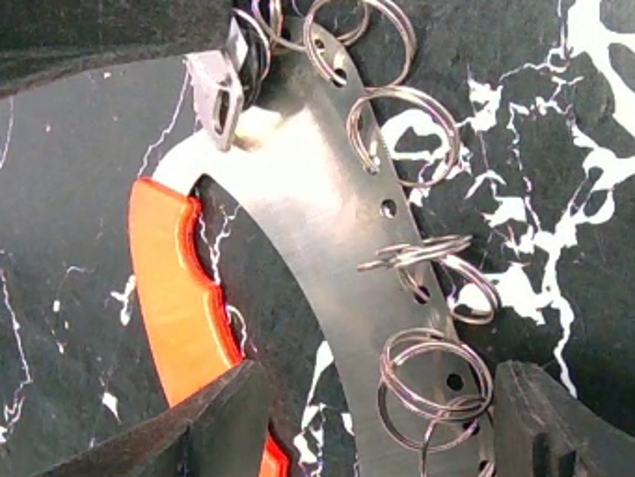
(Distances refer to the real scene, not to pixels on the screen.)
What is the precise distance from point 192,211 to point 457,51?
0.263 ft

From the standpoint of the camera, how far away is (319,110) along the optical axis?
0.167m

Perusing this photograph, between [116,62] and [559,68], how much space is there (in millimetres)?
86

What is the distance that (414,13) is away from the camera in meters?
0.153

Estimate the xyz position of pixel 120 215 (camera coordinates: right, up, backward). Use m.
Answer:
(-0.053, 0.006, -0.211)

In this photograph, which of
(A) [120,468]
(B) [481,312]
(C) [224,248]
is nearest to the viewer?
(A) [120,468]

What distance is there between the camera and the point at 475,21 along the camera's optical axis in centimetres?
14.5

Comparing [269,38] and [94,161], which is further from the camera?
[94,161]

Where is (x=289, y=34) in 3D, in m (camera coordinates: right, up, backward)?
(-0.006, 0.045, -0.170)

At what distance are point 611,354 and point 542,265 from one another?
22 mm

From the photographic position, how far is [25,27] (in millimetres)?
137

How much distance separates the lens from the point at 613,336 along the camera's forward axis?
0.444 ft

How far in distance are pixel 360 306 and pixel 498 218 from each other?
3.9cm

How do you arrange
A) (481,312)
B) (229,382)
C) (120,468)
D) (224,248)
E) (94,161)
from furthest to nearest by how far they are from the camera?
(94,161)
(224,248)
(481,312)
(229,382)
(120,468)

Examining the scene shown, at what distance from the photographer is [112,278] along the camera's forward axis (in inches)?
8.52

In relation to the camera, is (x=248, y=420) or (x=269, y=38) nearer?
(x=248, y=420)

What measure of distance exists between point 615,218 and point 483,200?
27 mm

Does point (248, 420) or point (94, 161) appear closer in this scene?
point (248, 420)

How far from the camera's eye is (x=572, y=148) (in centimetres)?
13.6

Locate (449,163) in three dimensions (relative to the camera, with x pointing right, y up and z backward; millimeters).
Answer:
(28, 16, -151)

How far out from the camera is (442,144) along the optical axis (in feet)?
0.499

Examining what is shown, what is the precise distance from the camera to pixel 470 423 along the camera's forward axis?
0.505ft

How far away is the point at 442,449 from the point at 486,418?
1.4 cm
